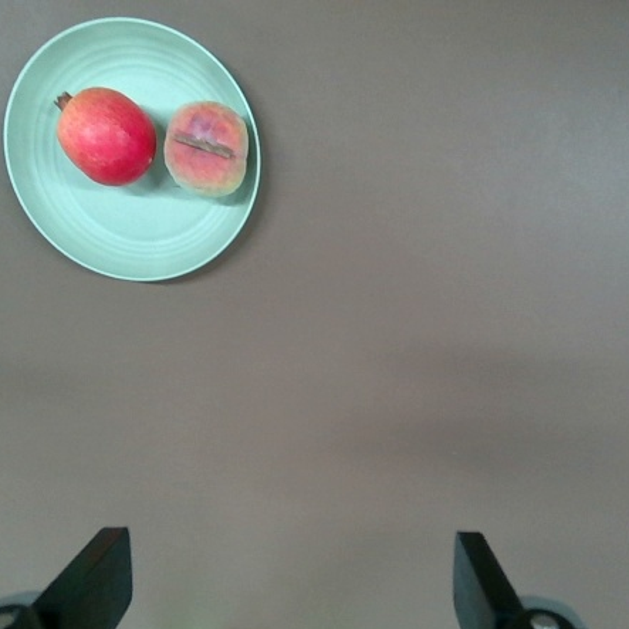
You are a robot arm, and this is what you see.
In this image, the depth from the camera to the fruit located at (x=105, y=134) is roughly 44 cm.
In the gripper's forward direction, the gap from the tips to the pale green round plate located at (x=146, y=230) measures 39 cm.
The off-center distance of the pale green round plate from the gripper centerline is 17 cm to the left.
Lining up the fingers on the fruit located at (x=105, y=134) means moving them 17 cm to the left and 20 cm up.
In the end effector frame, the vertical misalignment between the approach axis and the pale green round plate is 13 cm up.
